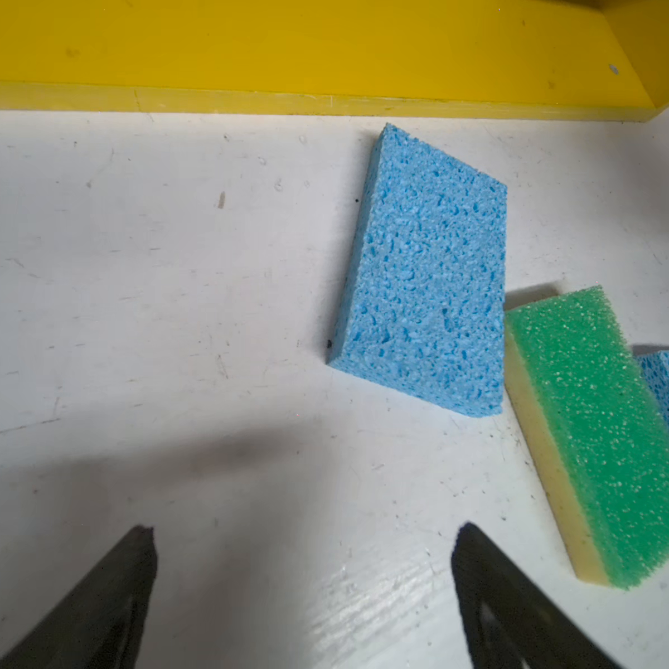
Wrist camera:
Question: Would the left-right distance between the bright green sponge at pixel (625, 503) and the blue sponge at pixel (421, 319) start shrinking if the bright green sponge at pixel (625, 503) rolled toward the right of the picture?
Answer: no

Question: Turn this picture upside down. Is the bright green sponge at pixel (625, 503) then on the right or left of the blue sponge at pixel (421, 319)?
Answer: left

